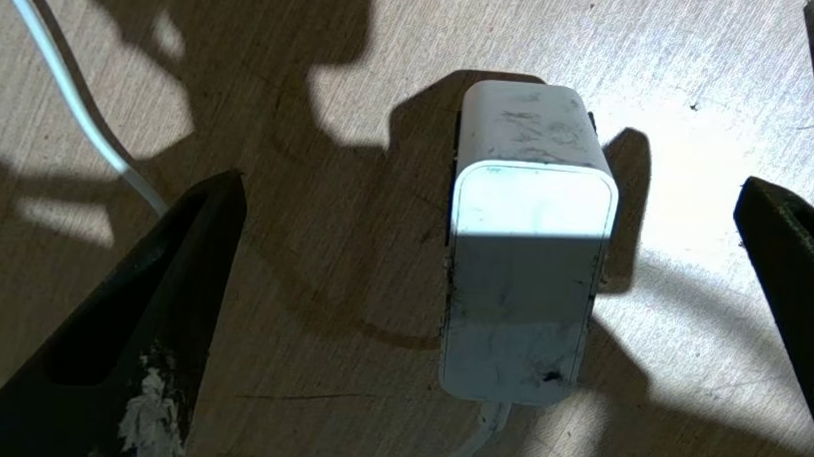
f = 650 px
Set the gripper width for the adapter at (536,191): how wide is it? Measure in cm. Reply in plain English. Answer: Roughly 2.6cm.
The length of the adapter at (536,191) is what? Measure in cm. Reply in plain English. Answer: Estimated 6.3cm.
